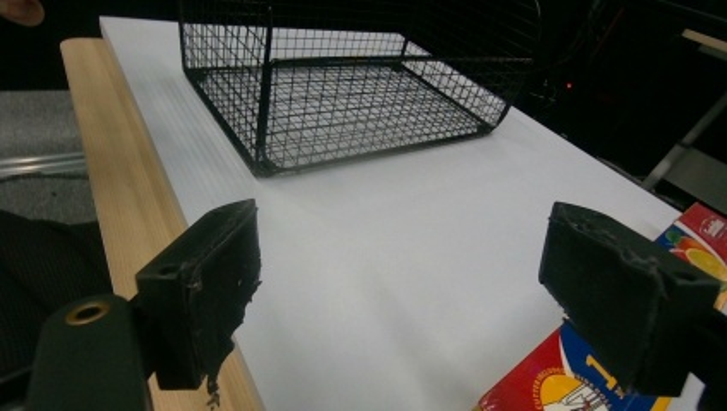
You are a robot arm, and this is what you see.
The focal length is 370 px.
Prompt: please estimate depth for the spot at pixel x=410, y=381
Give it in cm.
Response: roughly 20.7 centimeters

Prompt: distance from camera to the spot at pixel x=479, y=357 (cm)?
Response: roughly 22.9 centimeters

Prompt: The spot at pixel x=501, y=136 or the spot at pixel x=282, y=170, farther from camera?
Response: the spot at pixel x=501, y=136

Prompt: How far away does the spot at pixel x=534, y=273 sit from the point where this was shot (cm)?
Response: roughly 29.9 centimeters

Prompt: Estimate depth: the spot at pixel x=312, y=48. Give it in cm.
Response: roughly 55.5 centimeters

